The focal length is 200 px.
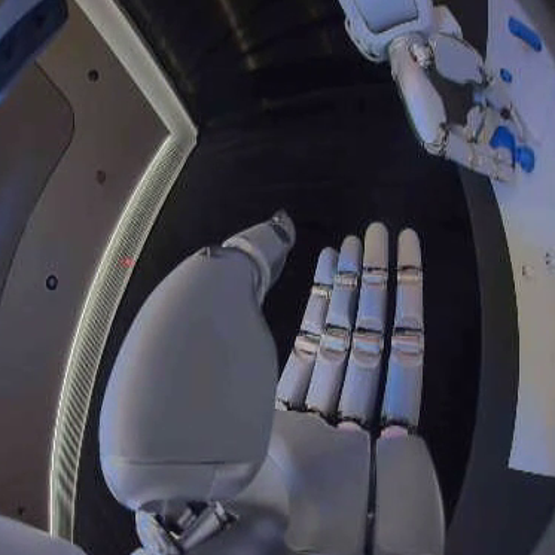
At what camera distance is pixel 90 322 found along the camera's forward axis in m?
0.780

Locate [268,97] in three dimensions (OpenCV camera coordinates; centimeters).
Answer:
(-4.4, -96.7, 115.7)

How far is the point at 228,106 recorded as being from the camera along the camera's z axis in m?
1.232

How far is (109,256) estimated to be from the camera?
0.879 metres

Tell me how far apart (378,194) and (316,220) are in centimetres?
25.3

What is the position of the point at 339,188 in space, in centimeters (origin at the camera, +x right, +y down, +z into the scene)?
(24.5, -28.0, 74.4)

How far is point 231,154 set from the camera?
1095 millimetres

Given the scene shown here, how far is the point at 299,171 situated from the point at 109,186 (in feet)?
3.415

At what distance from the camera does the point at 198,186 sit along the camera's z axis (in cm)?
107.5

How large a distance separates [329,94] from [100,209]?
1.429m

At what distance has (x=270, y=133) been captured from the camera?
1049 mm

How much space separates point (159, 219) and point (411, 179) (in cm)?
131.1

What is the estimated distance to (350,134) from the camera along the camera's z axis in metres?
0.840

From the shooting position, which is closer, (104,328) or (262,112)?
(104,328)

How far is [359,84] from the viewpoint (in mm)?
970

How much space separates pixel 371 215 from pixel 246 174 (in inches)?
24.41

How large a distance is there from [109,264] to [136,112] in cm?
78.7

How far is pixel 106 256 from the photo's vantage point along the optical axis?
2.827 feet

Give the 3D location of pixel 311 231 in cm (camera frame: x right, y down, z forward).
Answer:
(12.3, -13.3, 71.3)

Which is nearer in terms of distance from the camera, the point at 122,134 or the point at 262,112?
the point at 122,134
